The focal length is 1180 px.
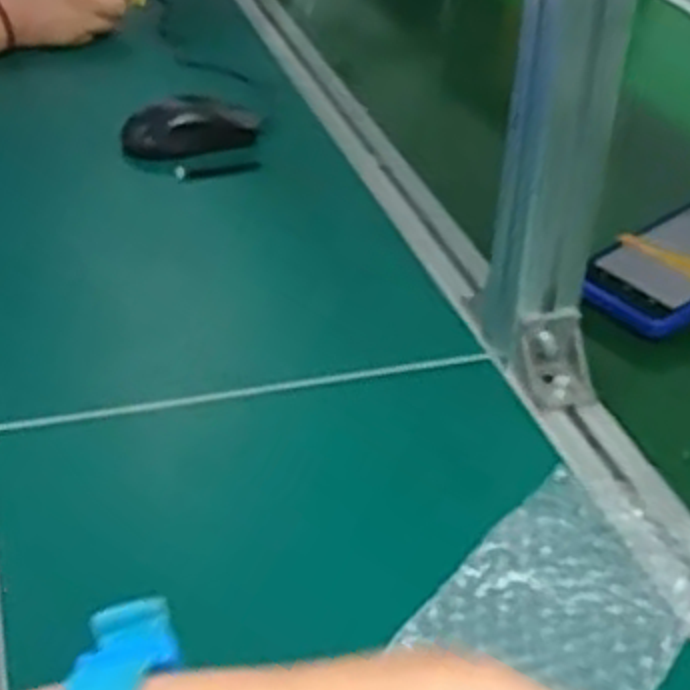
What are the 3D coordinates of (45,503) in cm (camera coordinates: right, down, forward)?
(-16.6, 8.7, 64.2)

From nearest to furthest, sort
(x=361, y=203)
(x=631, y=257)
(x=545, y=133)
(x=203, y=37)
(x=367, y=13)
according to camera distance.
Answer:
(x=545, y=133)
(x=631, y=257)
(x=361, y=203)
(x=203, y=37)
(x=367, y=13)

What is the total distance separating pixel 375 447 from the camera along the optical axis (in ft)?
2.28

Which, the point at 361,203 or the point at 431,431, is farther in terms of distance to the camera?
the point at 361,203

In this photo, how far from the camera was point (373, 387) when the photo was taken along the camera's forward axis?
693 mm

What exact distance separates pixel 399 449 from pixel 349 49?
1.55 meters

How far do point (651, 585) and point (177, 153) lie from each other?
1.737 ft

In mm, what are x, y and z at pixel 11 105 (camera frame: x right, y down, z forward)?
(-296, -213, 1028)

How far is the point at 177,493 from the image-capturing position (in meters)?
0.67

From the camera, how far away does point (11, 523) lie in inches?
24.93

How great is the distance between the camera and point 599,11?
1.911 ft

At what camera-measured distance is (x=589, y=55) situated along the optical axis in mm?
594

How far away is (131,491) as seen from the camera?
665mm

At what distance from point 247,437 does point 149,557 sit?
0.291 ft

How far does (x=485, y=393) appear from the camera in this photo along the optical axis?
0.69 metres

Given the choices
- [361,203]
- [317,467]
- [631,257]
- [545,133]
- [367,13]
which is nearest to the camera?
[545,133]

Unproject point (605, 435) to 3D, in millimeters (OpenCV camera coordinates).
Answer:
(140, 49, 651)

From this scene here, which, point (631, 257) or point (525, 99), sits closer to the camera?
point (525, 99)

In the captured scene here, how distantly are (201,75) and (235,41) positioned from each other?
3.83 inches

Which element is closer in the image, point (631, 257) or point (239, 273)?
point (631, 257)

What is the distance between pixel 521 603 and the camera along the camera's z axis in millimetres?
541

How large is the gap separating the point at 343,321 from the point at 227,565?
207mm

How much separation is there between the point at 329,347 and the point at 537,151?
0.788 feet
